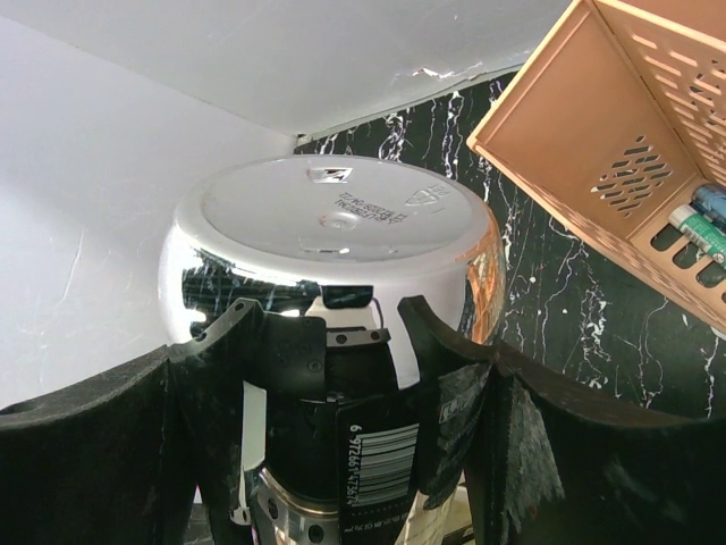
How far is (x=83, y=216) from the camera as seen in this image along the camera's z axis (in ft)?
2.173

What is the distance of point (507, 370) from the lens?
0.320ft

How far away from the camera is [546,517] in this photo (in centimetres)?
7.7

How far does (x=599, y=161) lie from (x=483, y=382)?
0.823ft

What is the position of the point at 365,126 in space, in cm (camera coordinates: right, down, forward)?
(0.3, -24.4, 72.5)

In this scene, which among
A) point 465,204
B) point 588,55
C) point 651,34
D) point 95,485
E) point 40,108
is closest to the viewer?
point 95,485

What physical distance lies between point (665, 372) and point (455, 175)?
32.5 cm

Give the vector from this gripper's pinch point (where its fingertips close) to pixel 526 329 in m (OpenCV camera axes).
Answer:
(0.184, 0.040, 0.330)

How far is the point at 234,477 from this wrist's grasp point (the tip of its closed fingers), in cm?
6.5

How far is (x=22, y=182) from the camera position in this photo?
0.611 metres

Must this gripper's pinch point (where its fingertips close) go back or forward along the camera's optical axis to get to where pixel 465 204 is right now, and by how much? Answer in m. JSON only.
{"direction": "back", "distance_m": 0.047}

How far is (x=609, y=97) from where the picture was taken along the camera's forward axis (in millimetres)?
252

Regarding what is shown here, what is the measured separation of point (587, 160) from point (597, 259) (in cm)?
18.1

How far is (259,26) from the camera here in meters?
0.568

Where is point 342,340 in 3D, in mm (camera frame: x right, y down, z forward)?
(-4, 11, 75)

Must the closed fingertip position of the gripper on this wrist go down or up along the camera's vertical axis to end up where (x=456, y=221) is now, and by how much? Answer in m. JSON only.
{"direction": "up", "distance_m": 0.028}

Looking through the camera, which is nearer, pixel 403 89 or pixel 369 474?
pixel 369 474

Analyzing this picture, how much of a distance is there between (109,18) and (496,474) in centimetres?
72.5

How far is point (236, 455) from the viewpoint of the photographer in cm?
8.9

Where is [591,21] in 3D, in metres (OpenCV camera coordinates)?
(0.108, -0.121, 0.209)

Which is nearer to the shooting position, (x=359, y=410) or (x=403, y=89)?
(x=359, y=410)

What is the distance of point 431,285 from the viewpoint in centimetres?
7.9

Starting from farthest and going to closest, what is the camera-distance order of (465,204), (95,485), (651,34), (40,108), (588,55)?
(40,108)
(588,55)
(651,34)
(465,204)
(95,485)

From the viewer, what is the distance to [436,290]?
80 mm

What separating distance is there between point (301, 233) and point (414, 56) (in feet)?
1.871

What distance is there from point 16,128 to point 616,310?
77.5 centimetres

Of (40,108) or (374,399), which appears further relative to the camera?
(40,108)
